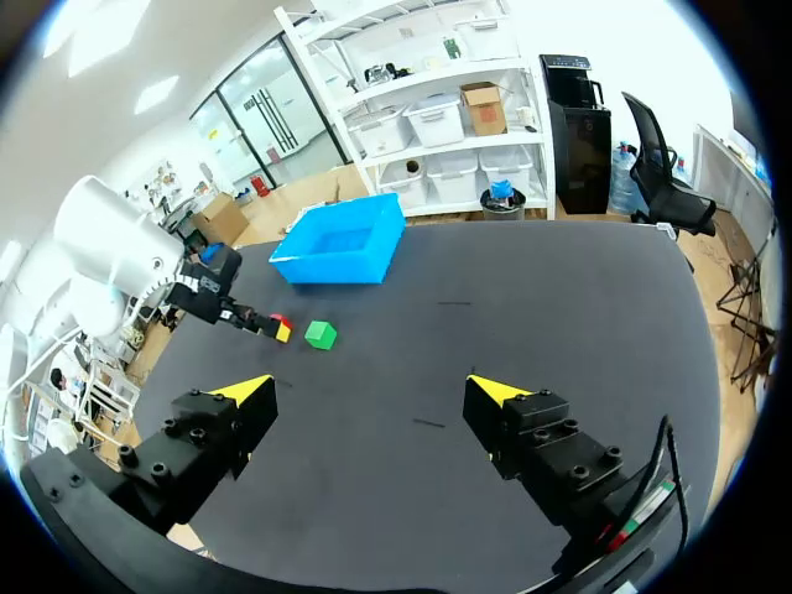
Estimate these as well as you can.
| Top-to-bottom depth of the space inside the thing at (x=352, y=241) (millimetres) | 71 |
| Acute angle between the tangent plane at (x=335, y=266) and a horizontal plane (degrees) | 87 |
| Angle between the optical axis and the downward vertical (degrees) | 44 |
